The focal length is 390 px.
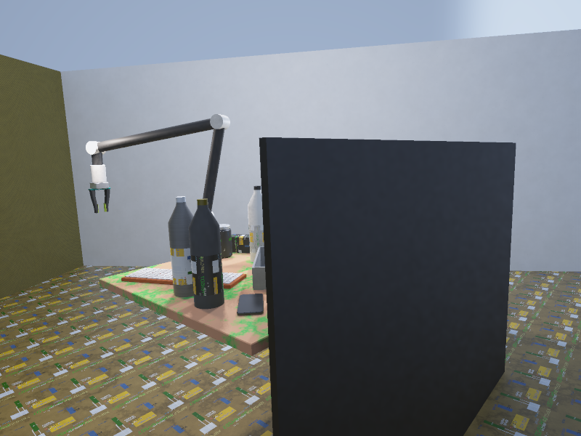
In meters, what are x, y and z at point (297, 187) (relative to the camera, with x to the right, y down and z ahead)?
(0.015, -0.065, 0.839)

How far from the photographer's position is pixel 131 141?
1570mm

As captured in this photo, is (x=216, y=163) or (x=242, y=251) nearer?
(x=216, y=163)

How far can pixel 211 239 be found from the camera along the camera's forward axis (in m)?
1.10

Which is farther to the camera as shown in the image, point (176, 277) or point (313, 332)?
point (176, 277)

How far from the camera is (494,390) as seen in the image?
2193mm

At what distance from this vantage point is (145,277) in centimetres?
139.5

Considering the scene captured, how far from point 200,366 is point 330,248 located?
1.97 m

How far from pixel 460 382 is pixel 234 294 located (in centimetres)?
119.5

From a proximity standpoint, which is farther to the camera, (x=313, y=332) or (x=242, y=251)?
(x=242, y=251)

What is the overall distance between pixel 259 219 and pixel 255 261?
10.97 inches

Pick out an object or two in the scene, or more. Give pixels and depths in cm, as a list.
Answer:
- bottle (181,248): 120.0 cm
- phone (250,304): 111.7 cm

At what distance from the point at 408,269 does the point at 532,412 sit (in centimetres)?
139.2

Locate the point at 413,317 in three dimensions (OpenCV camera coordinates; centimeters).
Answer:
(41.9, 34.0, 133.2)

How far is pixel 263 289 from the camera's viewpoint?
1.27 meters

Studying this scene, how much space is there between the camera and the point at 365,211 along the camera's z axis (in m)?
1.05

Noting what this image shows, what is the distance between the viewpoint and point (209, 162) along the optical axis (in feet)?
4.86

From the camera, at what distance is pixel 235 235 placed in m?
1.81
